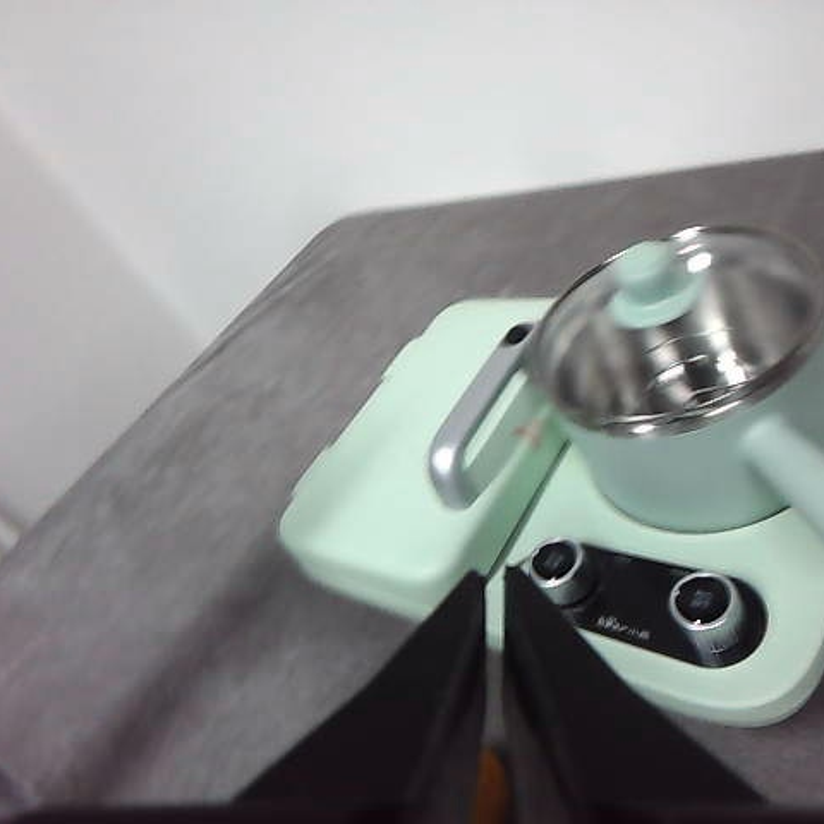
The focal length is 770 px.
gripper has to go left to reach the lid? No
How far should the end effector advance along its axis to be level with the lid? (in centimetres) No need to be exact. About 29 cm
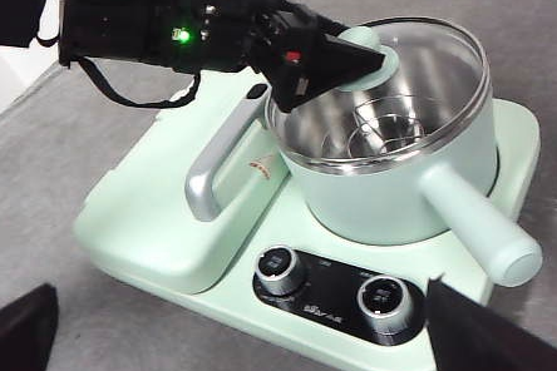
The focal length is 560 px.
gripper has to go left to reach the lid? No
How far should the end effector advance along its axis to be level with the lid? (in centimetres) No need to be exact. About 30 cm
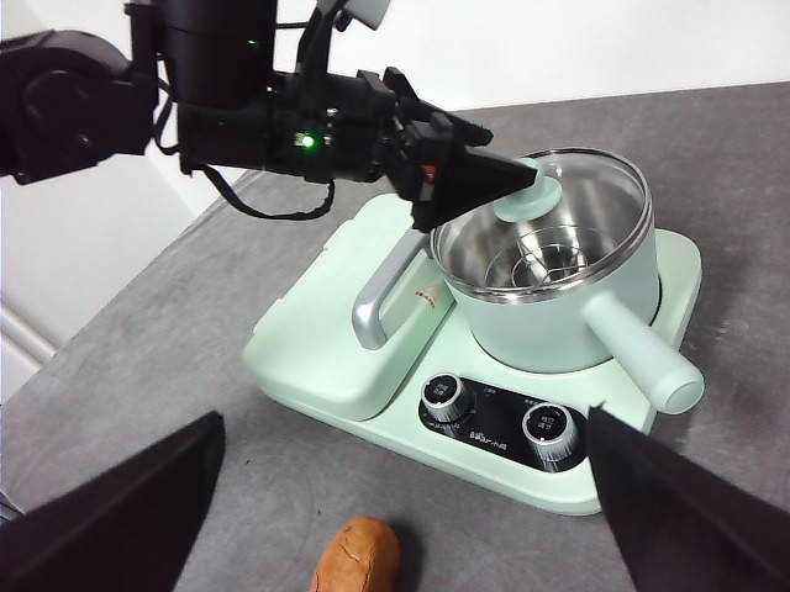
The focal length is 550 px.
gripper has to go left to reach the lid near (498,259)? No
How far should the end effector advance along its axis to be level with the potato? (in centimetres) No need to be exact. About 19 cm
